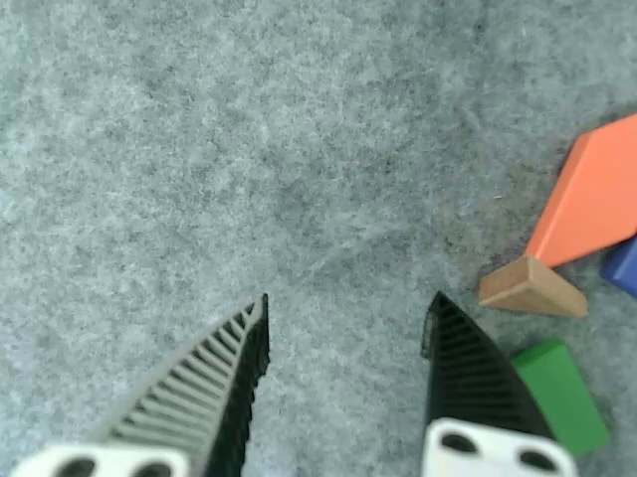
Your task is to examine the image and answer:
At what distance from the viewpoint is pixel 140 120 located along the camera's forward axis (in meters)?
0.140

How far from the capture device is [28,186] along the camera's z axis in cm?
14.0

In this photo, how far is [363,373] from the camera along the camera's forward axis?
0.474 ft

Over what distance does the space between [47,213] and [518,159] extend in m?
0.147

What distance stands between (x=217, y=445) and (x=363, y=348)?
0.071 meters

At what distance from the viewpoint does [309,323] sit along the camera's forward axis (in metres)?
0.143

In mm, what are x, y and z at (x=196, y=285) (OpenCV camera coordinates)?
(-35, 16, 142)

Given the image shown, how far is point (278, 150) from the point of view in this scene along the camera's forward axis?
0.141 m

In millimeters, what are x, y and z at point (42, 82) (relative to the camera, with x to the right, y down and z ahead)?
(-82, -46, 139)

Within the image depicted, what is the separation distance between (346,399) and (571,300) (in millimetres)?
73

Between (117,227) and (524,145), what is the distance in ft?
0.422

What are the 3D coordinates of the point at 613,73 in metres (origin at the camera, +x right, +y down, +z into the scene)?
(0.094, -0.050, 0.140)

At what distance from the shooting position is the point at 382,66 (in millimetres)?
140

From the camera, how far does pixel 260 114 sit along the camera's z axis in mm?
140

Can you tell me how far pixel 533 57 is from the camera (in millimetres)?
140

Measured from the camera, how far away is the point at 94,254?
142 mm

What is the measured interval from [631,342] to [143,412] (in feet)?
0.479

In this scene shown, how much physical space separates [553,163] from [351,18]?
77 mm
